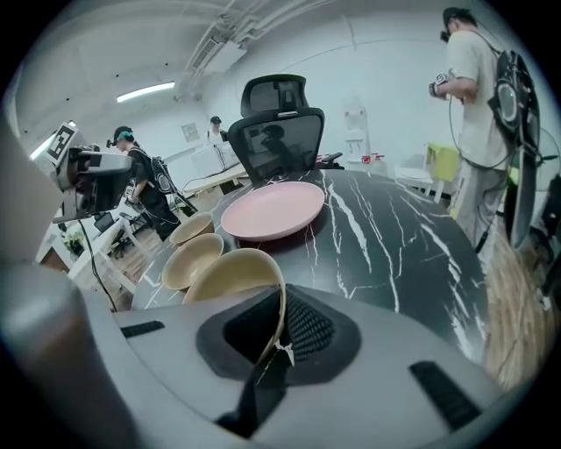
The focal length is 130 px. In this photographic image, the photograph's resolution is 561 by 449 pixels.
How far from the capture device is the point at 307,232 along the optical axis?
0.245 metres

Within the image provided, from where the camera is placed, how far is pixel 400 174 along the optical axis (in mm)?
1047

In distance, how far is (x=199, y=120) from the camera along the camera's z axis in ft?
10.509

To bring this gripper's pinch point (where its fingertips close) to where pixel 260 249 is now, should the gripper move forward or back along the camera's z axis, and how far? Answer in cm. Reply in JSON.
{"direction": "forward", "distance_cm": 13.2}

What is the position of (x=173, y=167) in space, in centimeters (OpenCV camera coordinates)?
(-321.1, -165.8, 314.7)

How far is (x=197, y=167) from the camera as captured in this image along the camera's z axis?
1.067 meters

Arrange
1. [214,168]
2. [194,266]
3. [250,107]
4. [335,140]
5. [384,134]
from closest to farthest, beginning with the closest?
[194,266] → [250,107] → [214,168] → [384,134] → [335,140]

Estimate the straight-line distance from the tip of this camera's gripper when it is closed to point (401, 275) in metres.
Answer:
0.166

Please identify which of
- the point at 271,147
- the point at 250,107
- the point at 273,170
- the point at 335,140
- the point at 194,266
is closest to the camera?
the point at 194,266

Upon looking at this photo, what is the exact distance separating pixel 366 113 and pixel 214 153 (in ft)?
6.323

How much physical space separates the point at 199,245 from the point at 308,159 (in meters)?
0.733

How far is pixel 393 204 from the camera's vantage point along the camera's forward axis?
25.1 cm

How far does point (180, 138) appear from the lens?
9.853 ft

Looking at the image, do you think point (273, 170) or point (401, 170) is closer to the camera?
point (273, 170)

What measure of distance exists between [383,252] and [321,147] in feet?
7.230

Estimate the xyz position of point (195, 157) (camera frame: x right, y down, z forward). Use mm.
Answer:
(-773, -588, 1005)

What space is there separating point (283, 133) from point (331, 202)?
18.00 inches

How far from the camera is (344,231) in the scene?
0.736 feet

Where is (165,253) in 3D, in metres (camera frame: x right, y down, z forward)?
(-0.327, 0.085, 0.298)

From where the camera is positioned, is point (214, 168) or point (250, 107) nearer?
point (250, 107)

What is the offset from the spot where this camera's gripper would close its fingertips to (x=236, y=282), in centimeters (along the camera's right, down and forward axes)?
(-4.8, 1.9, 4.1)

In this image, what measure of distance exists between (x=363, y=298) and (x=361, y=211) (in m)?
0.188

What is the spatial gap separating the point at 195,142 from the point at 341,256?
497.0 centimetres

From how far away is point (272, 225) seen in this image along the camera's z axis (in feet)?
0.919

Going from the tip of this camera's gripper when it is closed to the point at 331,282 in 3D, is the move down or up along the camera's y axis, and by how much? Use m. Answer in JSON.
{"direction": "down", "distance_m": 0.025}

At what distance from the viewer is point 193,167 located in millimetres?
3582

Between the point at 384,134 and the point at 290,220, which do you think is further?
the point at 384,134
